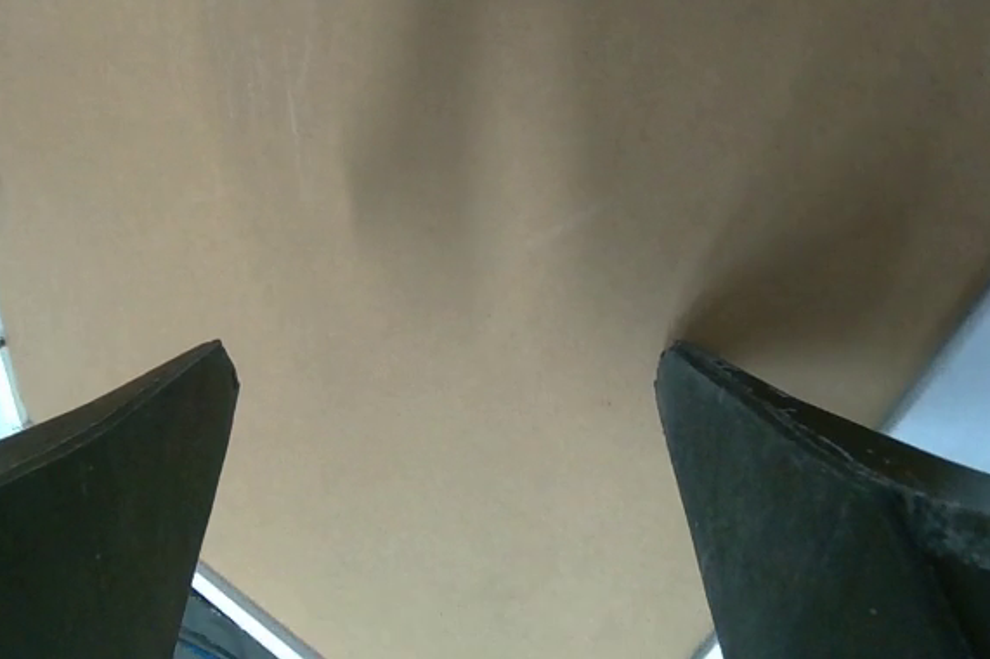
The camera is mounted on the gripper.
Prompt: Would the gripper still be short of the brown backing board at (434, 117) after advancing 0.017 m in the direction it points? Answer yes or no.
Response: Yes.

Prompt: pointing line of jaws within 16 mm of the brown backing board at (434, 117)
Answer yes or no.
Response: No.

